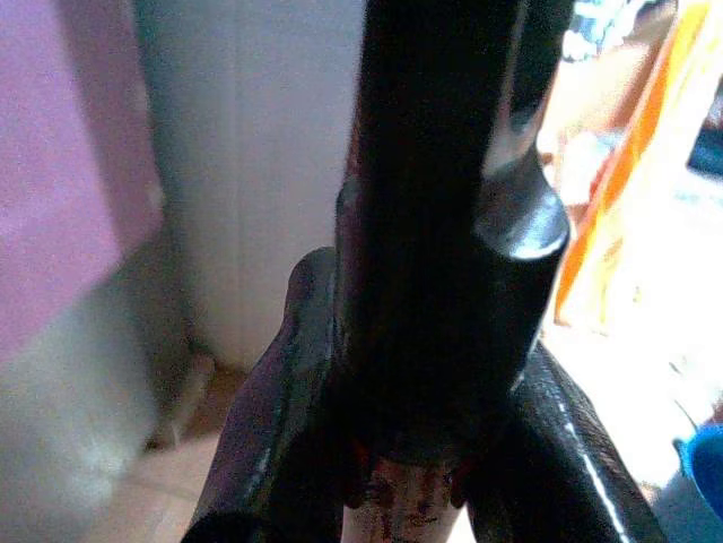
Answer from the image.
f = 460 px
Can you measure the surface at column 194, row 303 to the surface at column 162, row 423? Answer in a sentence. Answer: Measured point to point, the surface at column 194, row 303 and the surface at column 162, row 423 are 220 millimetres apart.
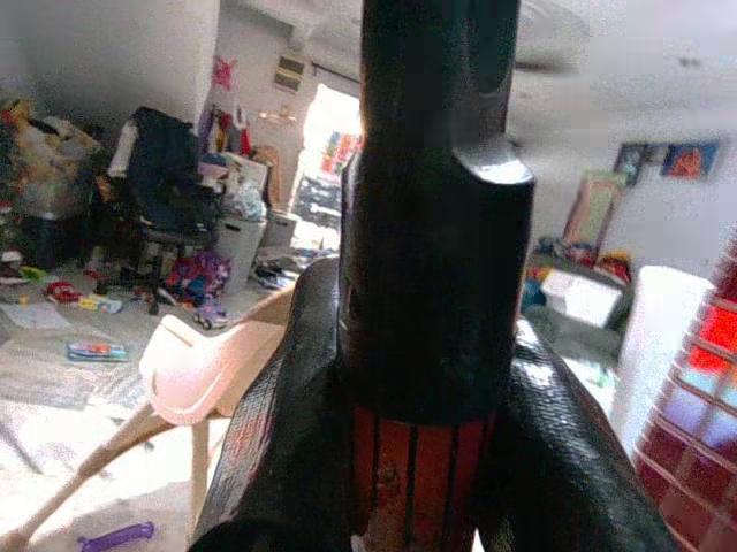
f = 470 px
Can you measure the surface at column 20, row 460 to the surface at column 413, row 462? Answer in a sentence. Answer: Measured point to point, the surface at column 20, row 460 and the surface at column 413, row 462 are 1511 millimetres apart.
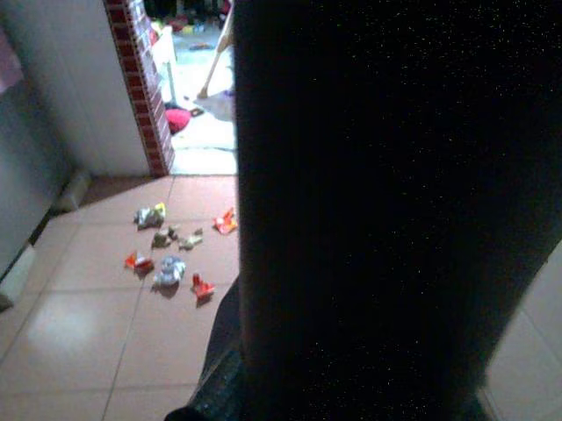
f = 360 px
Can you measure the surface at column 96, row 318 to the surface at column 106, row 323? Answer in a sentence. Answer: Measured point to point, the surface at column 96, row 318 and the surface at column 106, row 323 are 34 millimetres apart.
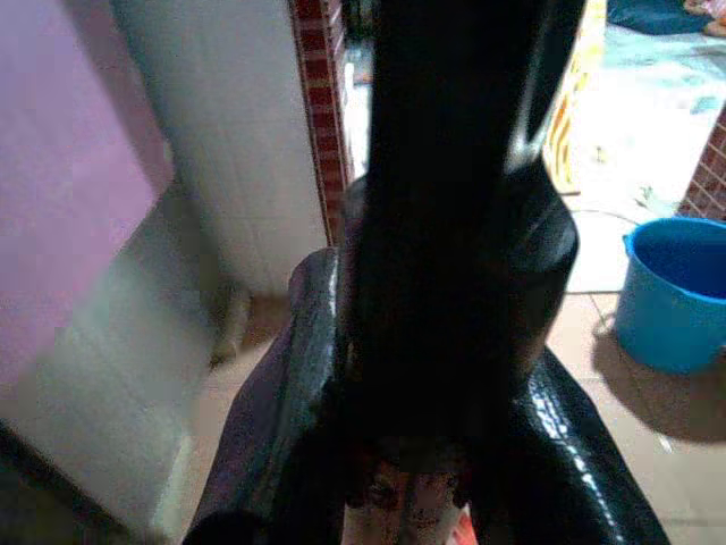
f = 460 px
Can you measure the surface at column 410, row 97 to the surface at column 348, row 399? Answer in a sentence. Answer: Measured point to point, the surface at column 410, row 97 and the surface at column 348, row 399 are 39 millimetres apart.
